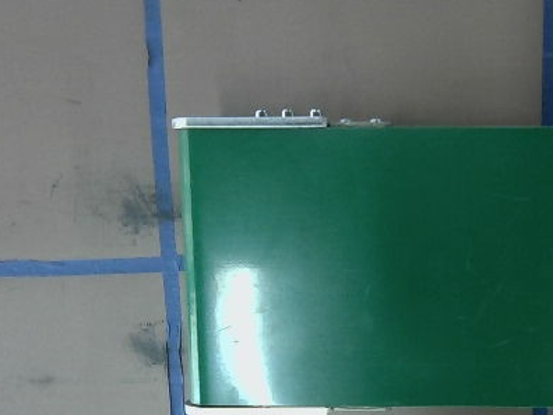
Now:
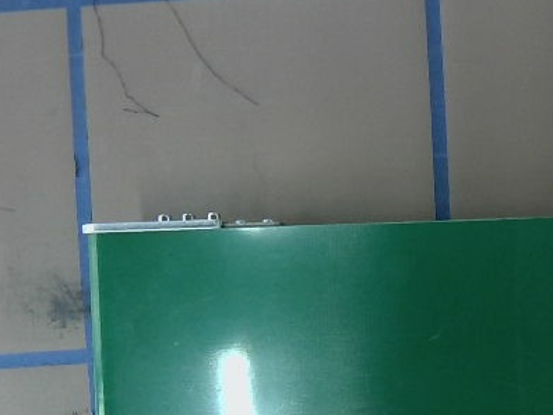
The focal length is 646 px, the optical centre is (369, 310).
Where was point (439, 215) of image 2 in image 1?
[546, 121]
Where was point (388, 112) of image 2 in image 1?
[496, 4]
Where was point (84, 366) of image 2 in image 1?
[159, 275]
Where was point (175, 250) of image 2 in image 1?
[275, 150]
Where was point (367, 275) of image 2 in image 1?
[484, 184]
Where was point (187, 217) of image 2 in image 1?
[287, 113]
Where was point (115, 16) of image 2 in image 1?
out of view
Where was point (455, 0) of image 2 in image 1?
out of view
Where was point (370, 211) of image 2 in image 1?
[470, 116]
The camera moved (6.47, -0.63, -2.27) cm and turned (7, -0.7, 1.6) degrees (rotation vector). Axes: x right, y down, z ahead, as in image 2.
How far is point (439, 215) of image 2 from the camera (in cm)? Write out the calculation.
Same point in image 1: (546, 121)
Lens distortion: small
With the camera's turn undone = (546, 121) rotated by (-7, 0.7, -1.6) degrees = (545, 199)
Shift in x = 545 - 439 = 106 px
Pixels from centre = 545 - 369 = 176 px
Depth = (focal length * move right - pixels from centre * move ahead) / shift = (646 * 6.47 - 176 * (-2.27)) / 106 = (4179.62 - (-399.52)) / 106 = 4579.14 / 106 = 43.2 cm
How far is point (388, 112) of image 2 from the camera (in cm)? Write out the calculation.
Same point in image 1: (496, 4)
Lens distortion: small
With the camera's turn undone = (496, 4) rotated by (-7, 0.7, -1.6) degrees = (491, 92)
Shift in x = 491 - 388 = 103 px
Pixels from centre = 491 - 369 = 122 px
Depth = (focal length * move right - pixels from centre * move ahead) / shift = (646 * 6.47 - 122 * (-2.27)) / 103 = (4179.62 - (-276.94)) / 103 = 4456.56 / 103 = 43.3 cm
